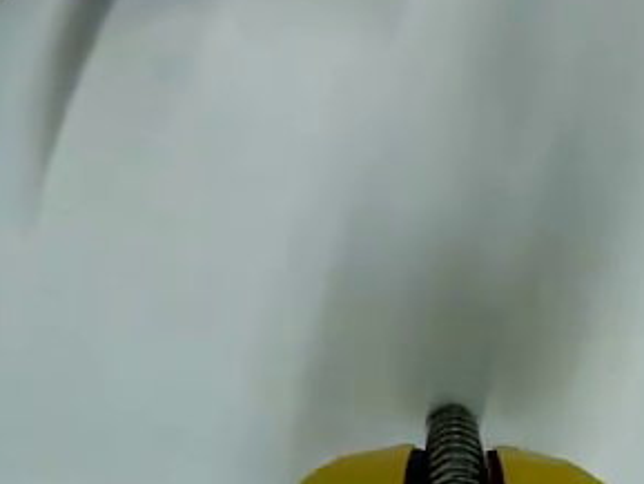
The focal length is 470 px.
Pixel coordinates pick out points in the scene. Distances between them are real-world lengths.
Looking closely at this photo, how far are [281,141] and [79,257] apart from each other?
3.62 inches

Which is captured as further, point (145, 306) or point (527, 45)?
point (145, 306)

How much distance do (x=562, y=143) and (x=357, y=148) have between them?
0.212ft

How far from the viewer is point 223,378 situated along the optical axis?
15.0 cm

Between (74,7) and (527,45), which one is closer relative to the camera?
(527,45)

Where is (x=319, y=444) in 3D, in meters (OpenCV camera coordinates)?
(-0.003, 0.064, 0.142)

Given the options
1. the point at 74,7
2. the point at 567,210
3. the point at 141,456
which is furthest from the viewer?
the point at 74,7

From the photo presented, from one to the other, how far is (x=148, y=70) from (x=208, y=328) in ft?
0.321

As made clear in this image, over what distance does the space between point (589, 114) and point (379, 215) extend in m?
0.075

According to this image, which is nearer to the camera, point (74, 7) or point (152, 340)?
point (152, 340)

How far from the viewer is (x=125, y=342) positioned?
0.160 meters

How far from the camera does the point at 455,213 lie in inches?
5.39

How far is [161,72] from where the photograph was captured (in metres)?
0.163

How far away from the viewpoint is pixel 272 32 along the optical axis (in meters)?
0.154

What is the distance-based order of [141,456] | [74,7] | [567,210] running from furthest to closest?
[74,7]
[141,456]
[567,210]

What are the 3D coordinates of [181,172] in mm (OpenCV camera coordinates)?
(-50, -23, 158)

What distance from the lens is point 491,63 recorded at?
13.7 cm

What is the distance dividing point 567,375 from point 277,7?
158 mm

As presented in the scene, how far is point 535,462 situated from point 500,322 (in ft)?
0.167

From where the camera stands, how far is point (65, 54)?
0.177m

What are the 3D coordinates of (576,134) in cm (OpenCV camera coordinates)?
(7.8, -3.5, 13.0)

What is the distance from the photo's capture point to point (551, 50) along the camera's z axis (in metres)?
0.133

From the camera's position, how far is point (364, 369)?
14.0 cm
